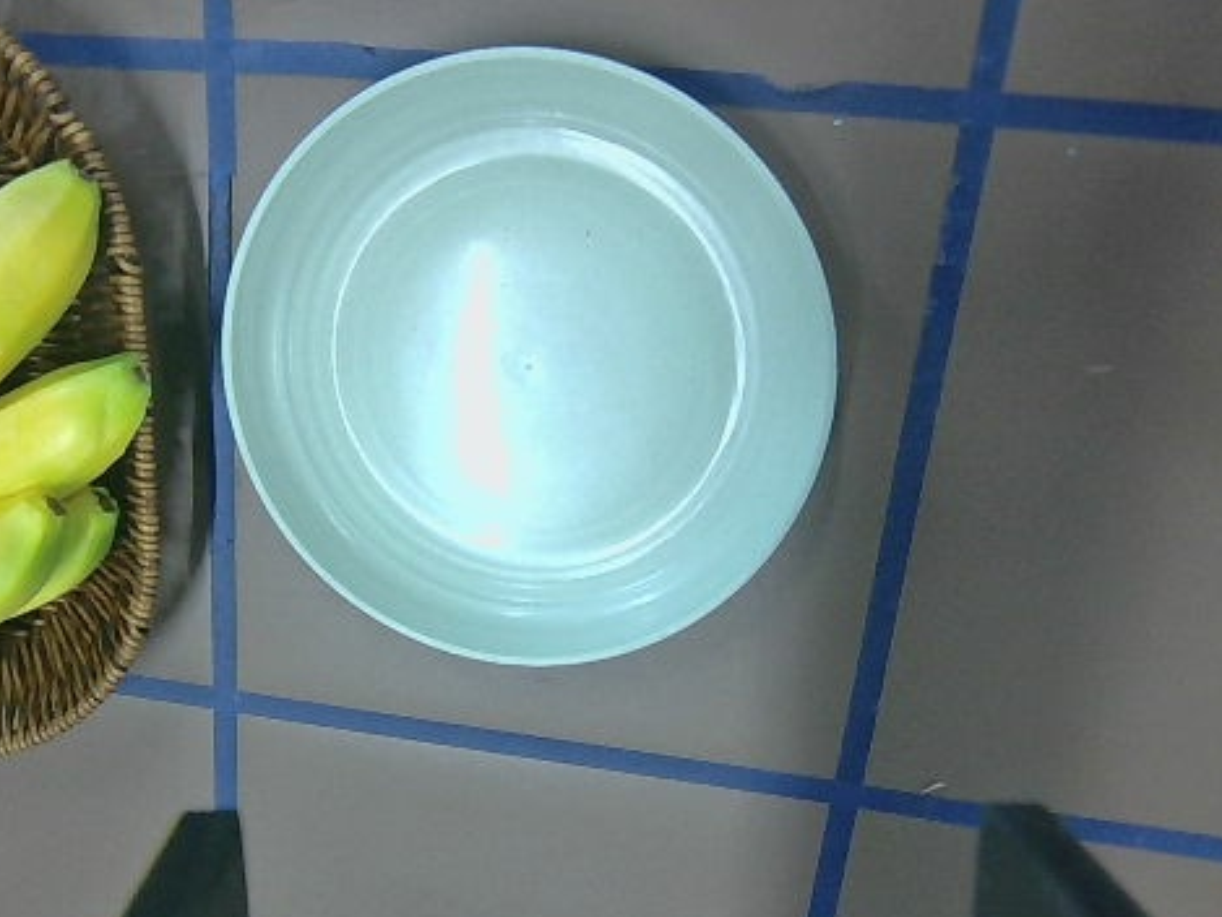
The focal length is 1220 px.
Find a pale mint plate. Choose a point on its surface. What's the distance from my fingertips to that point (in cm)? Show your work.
Where the fingertips would meet: pixel (607, 831), depth: about 15.9 cm
Pale mint plate: pixel (532, 332), depth: about 39.8 cm
Ahead = object depth - fingertip depth = 39.8 - 15.9 = 23.9 cm
Right of the fingertips: about -0.7 cm
Down from the fingertips: about -10.5 cm
Distance = sqrt(ahead^2 + right^2 + down^2) = sqrt(23.9^2 + (-0.7)^2 + (-10.5)^2) = 26.1 cm
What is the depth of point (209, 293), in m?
0.420
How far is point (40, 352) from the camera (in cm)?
42.0
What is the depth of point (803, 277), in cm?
36.5
